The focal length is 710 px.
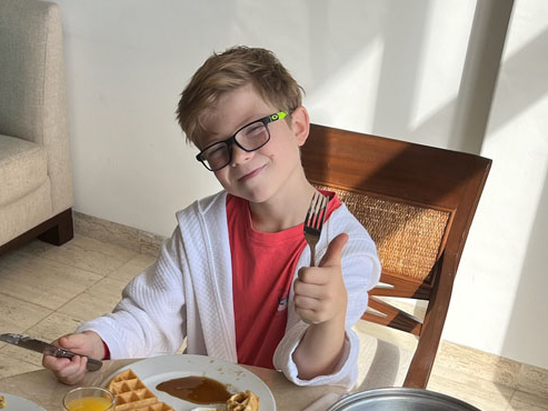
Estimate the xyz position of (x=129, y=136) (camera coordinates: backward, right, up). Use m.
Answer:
(-2.83, -0.58, 0.28)

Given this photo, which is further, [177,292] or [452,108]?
[452,108]

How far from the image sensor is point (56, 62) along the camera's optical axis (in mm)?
2688

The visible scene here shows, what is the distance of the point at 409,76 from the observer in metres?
2.27

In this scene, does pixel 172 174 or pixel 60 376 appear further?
pixel 172 174

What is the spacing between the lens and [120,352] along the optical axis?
1.18 meters

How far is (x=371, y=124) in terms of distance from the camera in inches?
93.6

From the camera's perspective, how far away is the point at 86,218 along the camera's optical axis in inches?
121

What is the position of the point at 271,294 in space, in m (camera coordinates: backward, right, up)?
(-1.30, 0.00, -0.16)

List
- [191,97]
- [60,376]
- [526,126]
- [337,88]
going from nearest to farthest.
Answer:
[60,376], [191,97], [526,126], [337,88]

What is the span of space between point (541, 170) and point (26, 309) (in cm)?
179

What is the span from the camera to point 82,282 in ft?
8.96

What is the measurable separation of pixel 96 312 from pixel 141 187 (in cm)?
60

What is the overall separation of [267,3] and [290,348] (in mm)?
1606

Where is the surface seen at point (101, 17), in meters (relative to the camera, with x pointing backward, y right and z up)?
(-2.70, -0.66, 0.72)

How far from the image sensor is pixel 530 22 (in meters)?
1.92

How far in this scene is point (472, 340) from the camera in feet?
7.71

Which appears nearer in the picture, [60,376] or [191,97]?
[60,376]

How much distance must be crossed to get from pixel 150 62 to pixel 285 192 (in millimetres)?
1560

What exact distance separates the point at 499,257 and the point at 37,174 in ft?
5.56

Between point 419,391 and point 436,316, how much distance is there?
17.1 inches

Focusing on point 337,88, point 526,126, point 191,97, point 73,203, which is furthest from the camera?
point 73,203

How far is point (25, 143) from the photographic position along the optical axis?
267cm
